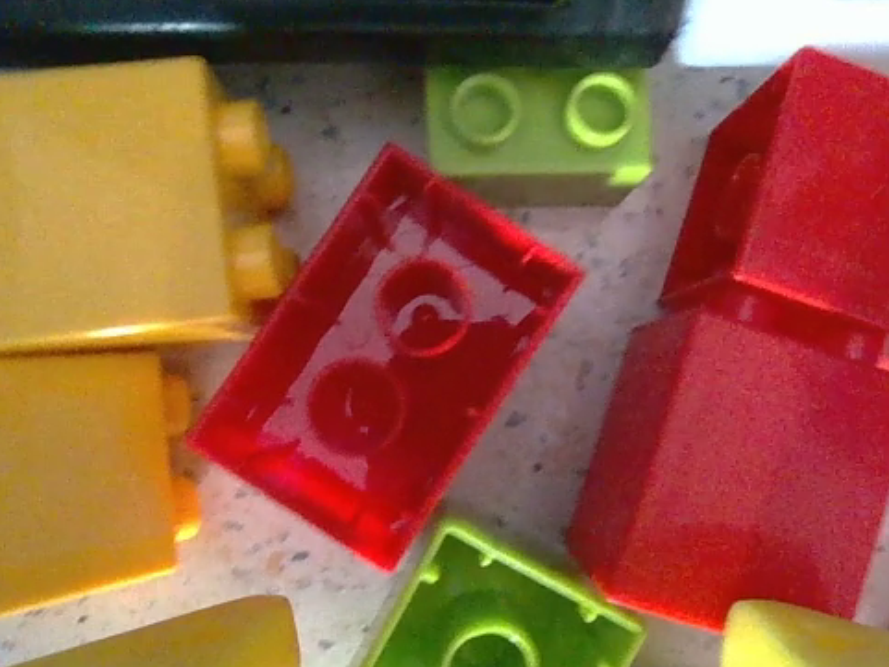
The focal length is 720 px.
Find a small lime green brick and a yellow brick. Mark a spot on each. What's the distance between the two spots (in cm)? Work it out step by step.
Small lime green brick: pixel (498, 660), depth ≈ 9.9 cm
Yellow brick: pixel (87, 198), depth ≈ 8.3 cm
Difference in the image plane ≈ 7.7 cm
Depth difference = 9.9 − 8.3 = 1.6 cm
Distance = √(difference in the image plane² + depth difference²) = √(7.7² + 1.6²) = 7.9 cm
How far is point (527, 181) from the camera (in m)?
0.10
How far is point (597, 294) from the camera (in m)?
0.12
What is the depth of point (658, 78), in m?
0.12
